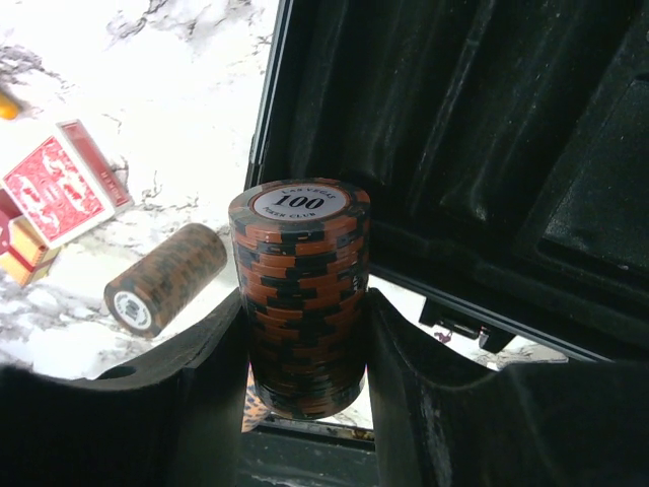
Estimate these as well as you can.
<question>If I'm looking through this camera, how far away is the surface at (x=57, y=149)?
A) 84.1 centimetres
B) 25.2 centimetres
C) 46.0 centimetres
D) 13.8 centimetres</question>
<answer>B</answer>
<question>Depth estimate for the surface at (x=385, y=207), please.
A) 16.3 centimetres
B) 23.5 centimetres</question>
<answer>A</answer>
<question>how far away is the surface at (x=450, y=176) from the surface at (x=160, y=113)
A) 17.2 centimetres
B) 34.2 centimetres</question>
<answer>A</answer>
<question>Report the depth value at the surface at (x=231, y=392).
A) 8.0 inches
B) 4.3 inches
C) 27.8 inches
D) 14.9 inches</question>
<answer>B</answer>
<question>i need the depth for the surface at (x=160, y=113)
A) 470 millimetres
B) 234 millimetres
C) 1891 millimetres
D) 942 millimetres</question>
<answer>B</answer>
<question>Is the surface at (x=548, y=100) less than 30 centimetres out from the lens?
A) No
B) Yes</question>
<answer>B</answer>
